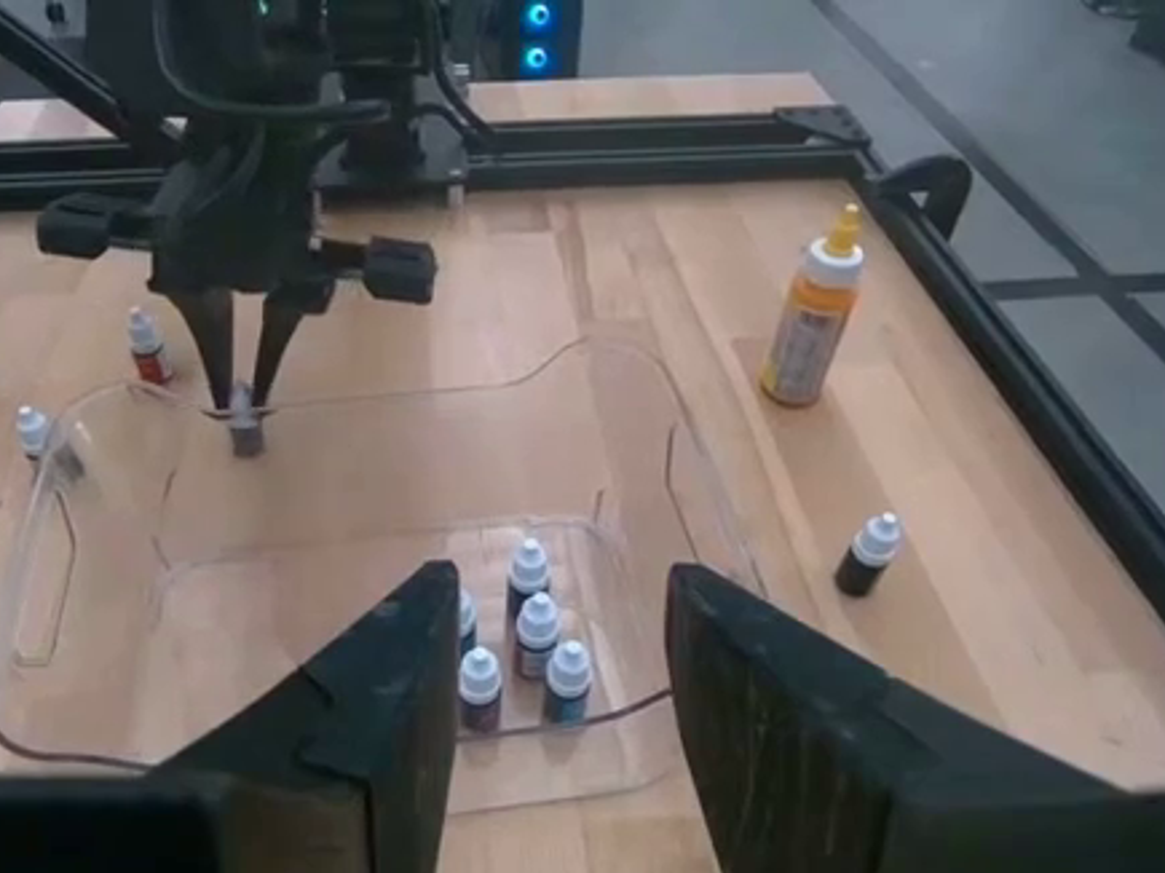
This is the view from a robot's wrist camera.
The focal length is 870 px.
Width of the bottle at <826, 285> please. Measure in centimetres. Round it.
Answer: The bottle at <826, 285> has a width of 3 centimetres.
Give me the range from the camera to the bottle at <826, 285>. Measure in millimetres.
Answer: The depth of the bottle at <826, 285> is 453 millimetres.
